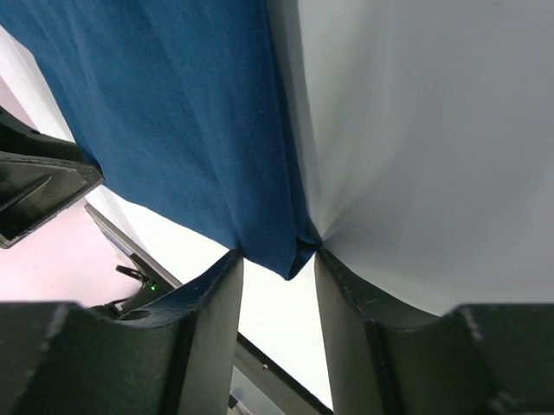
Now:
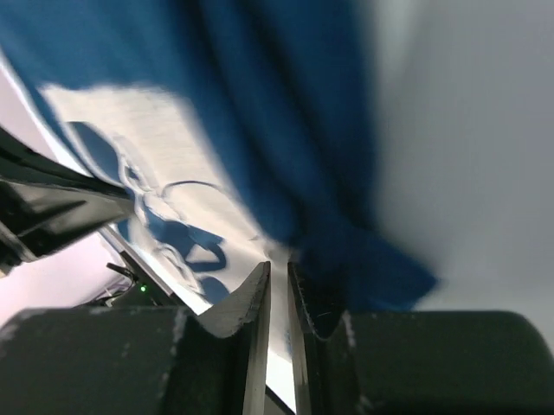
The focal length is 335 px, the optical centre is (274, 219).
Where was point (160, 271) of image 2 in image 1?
[164, 259]
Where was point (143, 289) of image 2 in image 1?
[153, 288]
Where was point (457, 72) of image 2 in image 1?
out of view
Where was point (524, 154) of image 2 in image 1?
out of view
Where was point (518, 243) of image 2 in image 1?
out of view
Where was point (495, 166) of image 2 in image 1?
out of view
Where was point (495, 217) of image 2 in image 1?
out of view
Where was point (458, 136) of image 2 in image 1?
out of view
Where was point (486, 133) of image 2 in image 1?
out of view
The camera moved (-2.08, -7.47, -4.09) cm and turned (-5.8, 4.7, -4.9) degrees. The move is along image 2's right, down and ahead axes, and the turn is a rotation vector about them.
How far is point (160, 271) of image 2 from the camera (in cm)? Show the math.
Match in image 1: (164, 259)
Lens distortion: small
With the camera's turn undone = (164, 259) rotated by (5.8, -4.7, 4.9) degrees = (132, 215)
Parallax in y = 215 − 271 = -56 px
Pixels from centre = 215 − 219 = -4 px
Depth = (focal length × move down − pixels from centre × move ahead) / parallax = (335 × (-7.47) − (-4) × (-4.09)) / (-56) = (-2502.45 − 16.36) / (-56) = -2518.81 / (-56) = 45.0 cm
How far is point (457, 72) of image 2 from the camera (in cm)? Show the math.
Match in image 1: out of view, so can't triangulate
Depth by eye ≈ 6.4 cm
